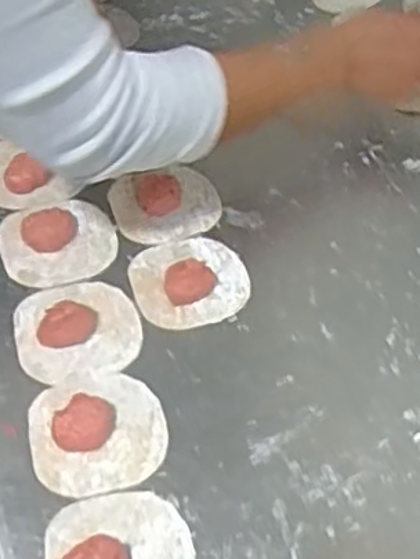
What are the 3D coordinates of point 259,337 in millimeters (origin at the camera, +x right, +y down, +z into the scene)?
(37, 42, 588)

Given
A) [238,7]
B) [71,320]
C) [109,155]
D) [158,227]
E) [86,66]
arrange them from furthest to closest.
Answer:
[238,7] → [158,227] → [71,320] → [109,155] → [86,66]

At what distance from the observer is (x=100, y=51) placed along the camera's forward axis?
46.4 centimetres

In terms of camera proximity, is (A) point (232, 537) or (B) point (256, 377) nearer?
(A) point (232, 537)

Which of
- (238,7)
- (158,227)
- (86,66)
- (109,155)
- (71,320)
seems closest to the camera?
(86,66)

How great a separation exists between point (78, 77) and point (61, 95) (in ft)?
0.051

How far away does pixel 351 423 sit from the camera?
1.805 ft

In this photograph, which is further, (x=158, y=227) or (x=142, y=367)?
(x=158, y=227)

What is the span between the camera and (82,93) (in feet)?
1.533

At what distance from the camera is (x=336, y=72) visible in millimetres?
618

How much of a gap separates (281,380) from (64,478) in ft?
0.517

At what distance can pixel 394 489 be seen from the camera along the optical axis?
0.529m

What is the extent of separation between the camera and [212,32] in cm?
77.6

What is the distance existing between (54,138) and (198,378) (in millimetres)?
199

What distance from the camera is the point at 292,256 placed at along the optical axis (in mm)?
629

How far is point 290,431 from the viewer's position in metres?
0.547

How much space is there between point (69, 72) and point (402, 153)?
1.144ft

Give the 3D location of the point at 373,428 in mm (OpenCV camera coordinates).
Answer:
(114, 102, 549)

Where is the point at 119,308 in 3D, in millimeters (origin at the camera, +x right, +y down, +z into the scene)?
(-68, 21, 599)

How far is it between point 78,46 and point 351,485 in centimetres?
33.1

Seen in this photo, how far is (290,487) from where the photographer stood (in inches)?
20.81

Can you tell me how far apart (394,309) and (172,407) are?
0.607 feet

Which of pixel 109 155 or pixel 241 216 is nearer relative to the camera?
pixel 109 155
